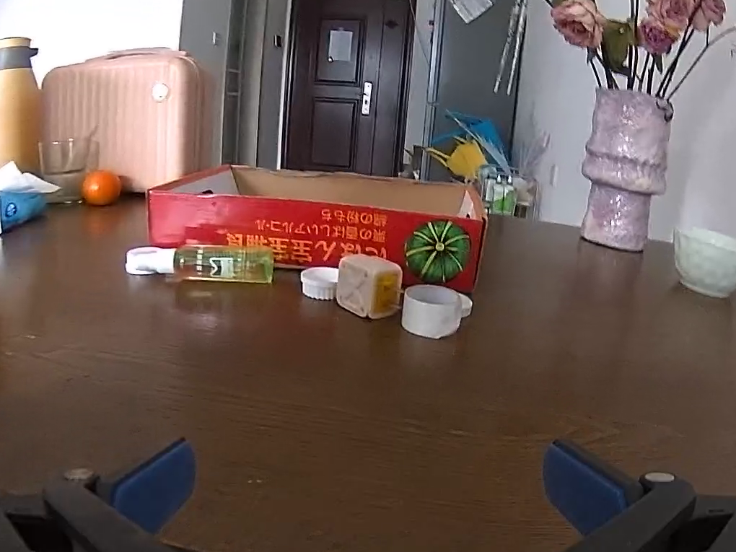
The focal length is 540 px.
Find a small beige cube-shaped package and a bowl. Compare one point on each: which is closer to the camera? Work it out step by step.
Small beige cube-shaped package: at (367, 281), depth: about 40.1 cm
Bowl: at (712, 262), depth: about 54.4 cm
Depths: 40.1 < 54.4
Answer: small beige cube-shaped package
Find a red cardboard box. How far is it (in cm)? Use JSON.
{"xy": [315, 220], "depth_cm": 47.5}
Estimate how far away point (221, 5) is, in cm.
311.0
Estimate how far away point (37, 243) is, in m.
0.55
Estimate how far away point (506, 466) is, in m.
0.25
